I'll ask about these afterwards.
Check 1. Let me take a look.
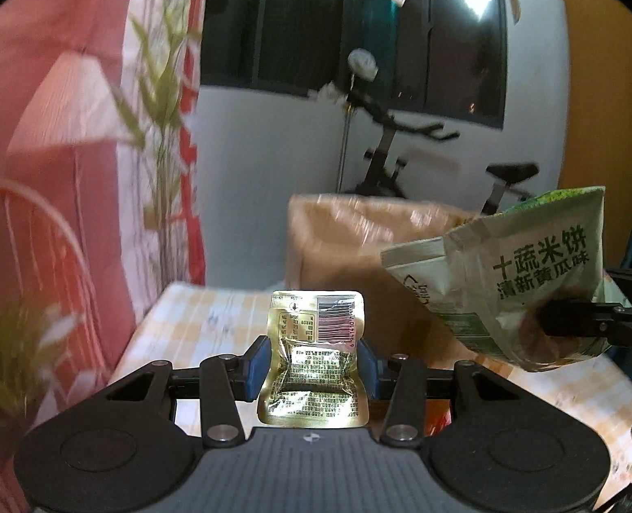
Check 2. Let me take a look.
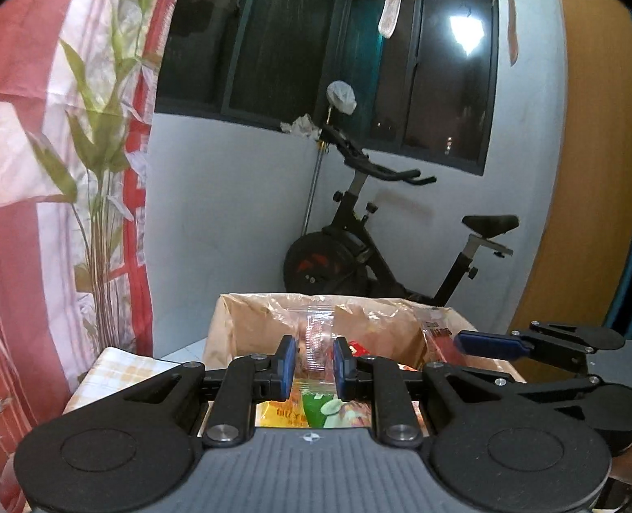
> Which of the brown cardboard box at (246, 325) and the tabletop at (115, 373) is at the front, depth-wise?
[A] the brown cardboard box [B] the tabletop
[A] the brown cardboard box
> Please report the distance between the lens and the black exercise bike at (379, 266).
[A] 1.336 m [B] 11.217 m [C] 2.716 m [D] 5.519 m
[A] 1.336 m
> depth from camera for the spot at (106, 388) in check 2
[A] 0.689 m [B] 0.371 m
[B] 0.371 m
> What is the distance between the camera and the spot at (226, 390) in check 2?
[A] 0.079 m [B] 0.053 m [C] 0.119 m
[A] 0.079 m
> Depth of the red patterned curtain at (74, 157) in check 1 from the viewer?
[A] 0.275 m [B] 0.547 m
[A] 0.275 m
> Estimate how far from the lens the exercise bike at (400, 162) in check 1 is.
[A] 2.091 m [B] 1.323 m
[B] 1.323 m
